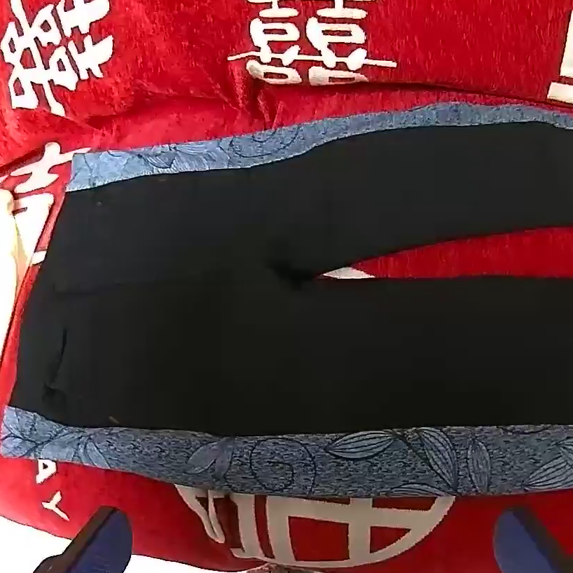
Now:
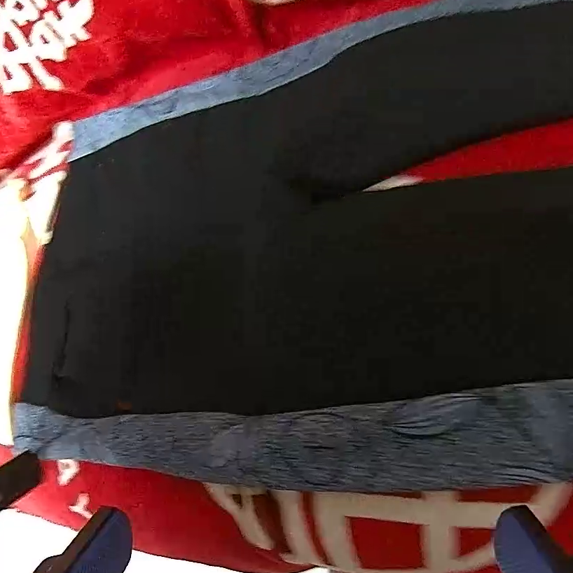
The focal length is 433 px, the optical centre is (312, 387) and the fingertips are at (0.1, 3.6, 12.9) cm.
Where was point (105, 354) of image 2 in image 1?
[100, 375]
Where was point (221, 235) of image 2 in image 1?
[208, 289]
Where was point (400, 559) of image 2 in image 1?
[328, 552]
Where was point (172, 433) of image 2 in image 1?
[160, 445]
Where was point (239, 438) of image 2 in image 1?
[214, 452]
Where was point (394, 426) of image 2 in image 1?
[333, 451]
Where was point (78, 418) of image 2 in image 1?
[69, 426]
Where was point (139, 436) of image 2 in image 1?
[130, 445]
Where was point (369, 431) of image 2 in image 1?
[314, 453]
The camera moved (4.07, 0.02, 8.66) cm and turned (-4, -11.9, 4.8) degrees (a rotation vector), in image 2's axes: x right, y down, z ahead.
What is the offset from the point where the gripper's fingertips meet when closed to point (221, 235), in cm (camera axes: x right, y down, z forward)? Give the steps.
In image 1: (208, 289)
Lens distortion: small
Corrected for the turn = (208, 289) rotated by (4, 11.9, -4.8) degrees = (290, 265)
Parallax in x = 290 - 221 = 69 px
Pixels from centre = 290 - 312 = -22 px
Depth = (focal length * move right - pixels from centre * move ahead) / parallax = (433 * 4.07 - (-22) * 8.66) / 69 = (1762.31 - (-190.52)) / 69 = 1952.83 / 69 = 28.3 cm
Right of the camera: about -6.4 cm
Down from the camera: about -10.6 cm
Offset = (right, down, depth) - fingertips = (-6.4, -10.6, 28.3) - (0.1, 3.6, 12.9) = (-6.5, -14.2, 15.4) cm
Between the fingers? no
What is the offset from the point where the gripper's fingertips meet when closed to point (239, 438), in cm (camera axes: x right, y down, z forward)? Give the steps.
In image 1: (214, 452)
Lens distortion: small
Corrected for the turn = (214, 452) rotated by (4, 11.9, -4.8) degrees = (310, 424)
Parallax in x = 310 - 239 = 71 px
Pixels from centre = 310 - 312 = -2 px
Depth = (focal length * move right - pixels from centre * move ahead) / parallax = (433 * 4.07 - (-2) * 8.66) / 71 = (1762.31 - (-17.32)) / 71 = 1779.63 / 71 = 25.1 cm
Right of the camera = (x - centre x) * depth / focal length = (239 - 312) * 25.1 / 433 = -4.2 cm
Down from the camera = (y - centre y) * depth / focal length = (438 - 387) * 25.1 / 433 = 3.0 cm
Offset = (right, down, depth) - fingertips = (-4.2, 3.0, 25.1) - (0.1, 3.6, 12.9) = (-4.3, -0.6, 12.2) cm
Between the fingers? no
